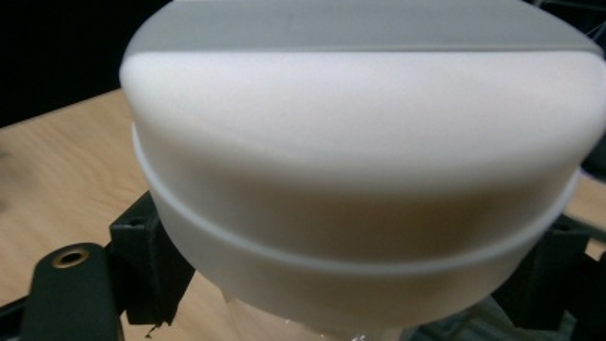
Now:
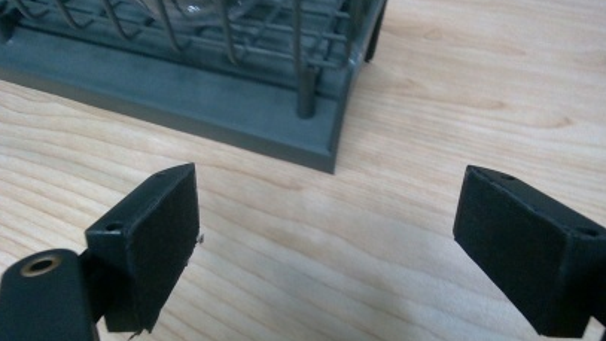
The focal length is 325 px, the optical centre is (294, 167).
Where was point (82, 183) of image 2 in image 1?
out of view
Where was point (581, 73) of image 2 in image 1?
out of view
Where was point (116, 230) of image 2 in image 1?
on the gripper
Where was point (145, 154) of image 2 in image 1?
out of view
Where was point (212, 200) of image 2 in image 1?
out of view
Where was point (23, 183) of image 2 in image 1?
out of view
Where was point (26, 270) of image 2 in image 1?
on the gripper
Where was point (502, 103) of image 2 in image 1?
out of view
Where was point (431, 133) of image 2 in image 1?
out of view
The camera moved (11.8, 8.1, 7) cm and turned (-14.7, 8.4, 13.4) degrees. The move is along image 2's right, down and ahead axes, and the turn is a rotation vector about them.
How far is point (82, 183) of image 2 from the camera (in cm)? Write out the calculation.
In image 1: out of view, so can't triangulate
Depth ≈ 15.1 cm
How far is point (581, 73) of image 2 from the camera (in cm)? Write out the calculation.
In image 1: out of view, so can't triangulate
Depth ≈ 19.7 cm
